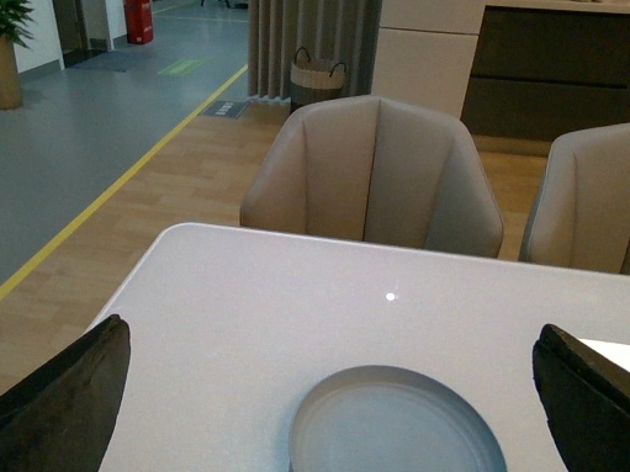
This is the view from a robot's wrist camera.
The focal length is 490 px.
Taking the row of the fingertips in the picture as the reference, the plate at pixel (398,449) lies below it.
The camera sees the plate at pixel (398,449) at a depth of 18.8 in.
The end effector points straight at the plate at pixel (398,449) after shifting 4.1 in right and 13.9 in down.
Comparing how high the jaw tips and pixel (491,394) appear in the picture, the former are higher.
